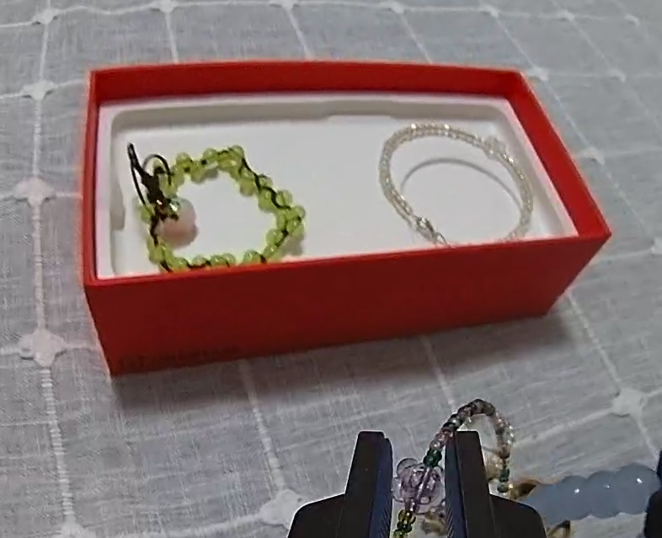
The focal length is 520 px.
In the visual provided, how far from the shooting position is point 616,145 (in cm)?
32.8

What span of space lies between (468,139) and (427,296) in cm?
7.8

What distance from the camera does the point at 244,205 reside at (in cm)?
20.8

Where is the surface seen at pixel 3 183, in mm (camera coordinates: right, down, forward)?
(-141, -36, 235)

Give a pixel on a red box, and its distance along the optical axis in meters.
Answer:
[342, 296], 0.197 meters

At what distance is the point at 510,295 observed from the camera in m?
0.225

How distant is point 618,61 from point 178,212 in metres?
0.340

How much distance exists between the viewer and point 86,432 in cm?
18.7

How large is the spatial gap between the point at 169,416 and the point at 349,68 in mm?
146

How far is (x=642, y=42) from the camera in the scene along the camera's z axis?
410mm

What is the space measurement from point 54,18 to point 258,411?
0.821 ft

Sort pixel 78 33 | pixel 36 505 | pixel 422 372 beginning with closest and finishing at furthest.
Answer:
pixel 36 505, pixel 422 372, pixel 78 33

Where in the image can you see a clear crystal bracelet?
(456, 183)

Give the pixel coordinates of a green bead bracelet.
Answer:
(224, 212)

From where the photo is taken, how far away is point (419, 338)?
23.3cm

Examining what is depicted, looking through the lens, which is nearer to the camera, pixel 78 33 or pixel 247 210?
pixel 247 210

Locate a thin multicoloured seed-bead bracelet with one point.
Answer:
(419, 486)

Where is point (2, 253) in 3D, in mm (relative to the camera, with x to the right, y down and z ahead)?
(-131, -7, 218)

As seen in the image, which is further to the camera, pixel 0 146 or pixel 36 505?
pixel 0 146

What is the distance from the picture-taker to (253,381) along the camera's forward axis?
21.2 centimetres

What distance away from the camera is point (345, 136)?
0.775 feet
